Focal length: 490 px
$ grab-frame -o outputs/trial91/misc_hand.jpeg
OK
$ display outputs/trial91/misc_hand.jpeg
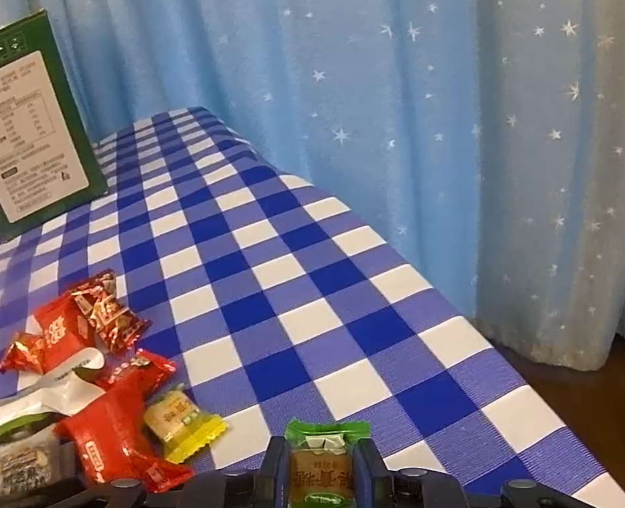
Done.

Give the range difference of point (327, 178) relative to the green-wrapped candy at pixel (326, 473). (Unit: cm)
75.8
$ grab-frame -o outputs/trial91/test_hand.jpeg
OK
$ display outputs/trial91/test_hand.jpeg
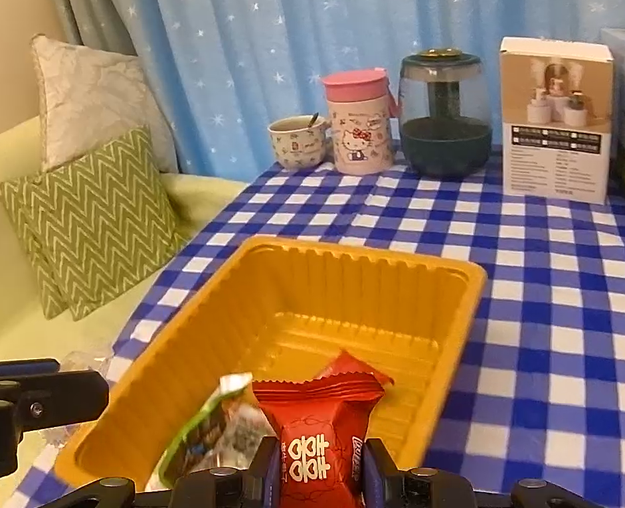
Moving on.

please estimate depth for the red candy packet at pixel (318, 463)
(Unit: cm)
12.1
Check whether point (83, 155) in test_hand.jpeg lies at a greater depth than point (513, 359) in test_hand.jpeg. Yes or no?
Yes
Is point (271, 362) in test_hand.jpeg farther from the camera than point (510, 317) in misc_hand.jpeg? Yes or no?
No
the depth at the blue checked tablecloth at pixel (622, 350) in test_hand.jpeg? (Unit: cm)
34.7
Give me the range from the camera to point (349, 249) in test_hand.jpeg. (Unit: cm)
41.9
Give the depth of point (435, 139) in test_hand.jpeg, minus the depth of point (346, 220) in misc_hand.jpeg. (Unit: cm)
29.4
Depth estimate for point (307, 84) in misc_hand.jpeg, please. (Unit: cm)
78.6
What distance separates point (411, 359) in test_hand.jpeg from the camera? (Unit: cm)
38.7
